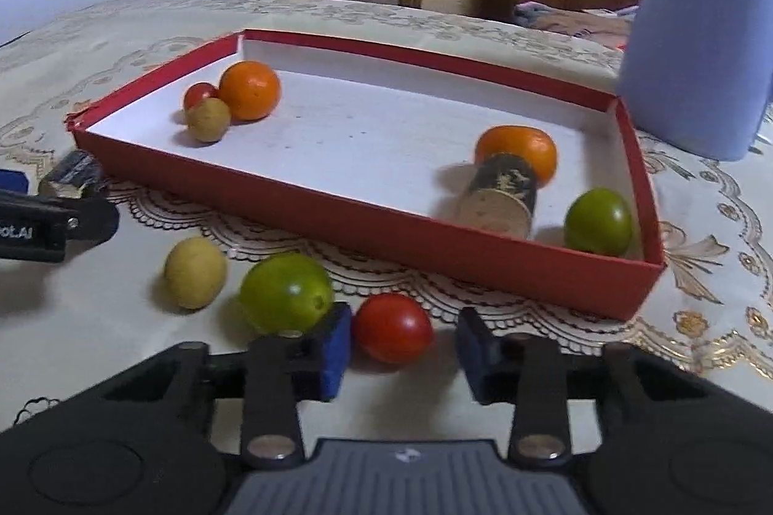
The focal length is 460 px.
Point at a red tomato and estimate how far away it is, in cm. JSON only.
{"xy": [393, 329], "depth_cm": 14.7}
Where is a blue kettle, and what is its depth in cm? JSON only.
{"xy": [700, 79], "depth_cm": 31.1}
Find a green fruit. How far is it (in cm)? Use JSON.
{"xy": [287, 292], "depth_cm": 14.9}
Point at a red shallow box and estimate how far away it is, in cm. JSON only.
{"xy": [362, 157], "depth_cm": 27.1}
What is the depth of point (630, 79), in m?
0.371
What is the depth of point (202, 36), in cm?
47.2
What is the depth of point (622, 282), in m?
0.166
